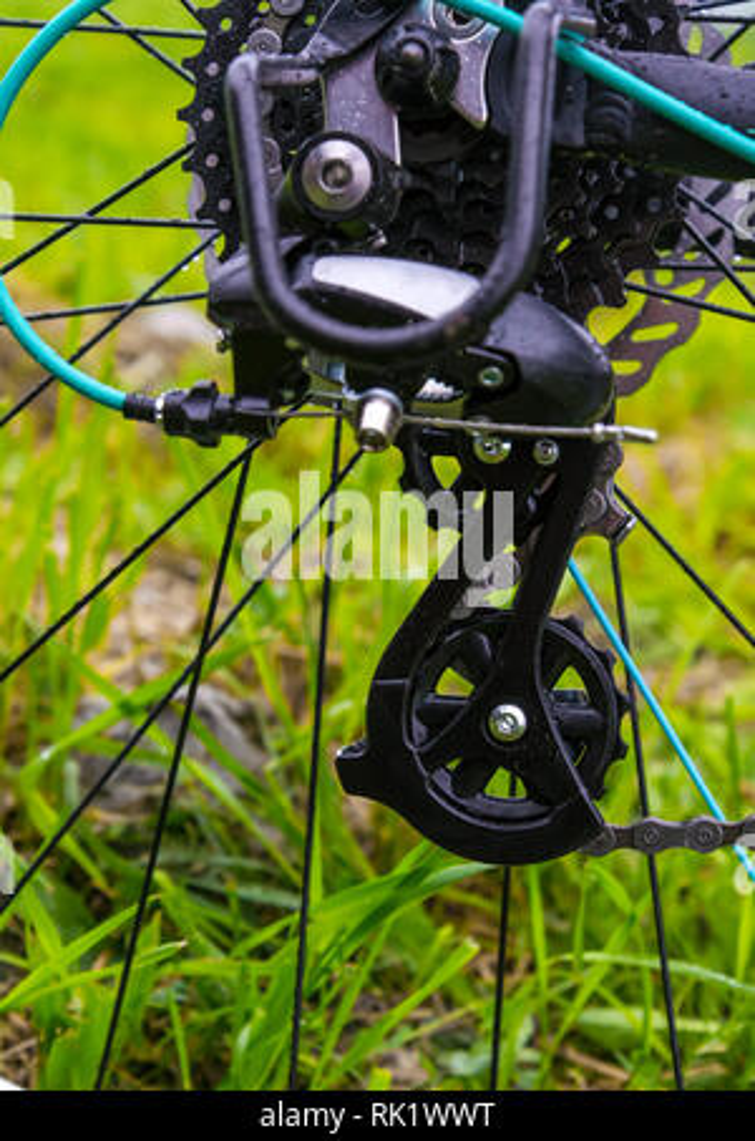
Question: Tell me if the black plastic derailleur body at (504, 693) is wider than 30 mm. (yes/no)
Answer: yes

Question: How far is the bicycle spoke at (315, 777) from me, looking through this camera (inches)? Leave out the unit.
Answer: 24.2

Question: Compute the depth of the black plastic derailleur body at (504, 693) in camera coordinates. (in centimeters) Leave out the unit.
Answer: 54.0

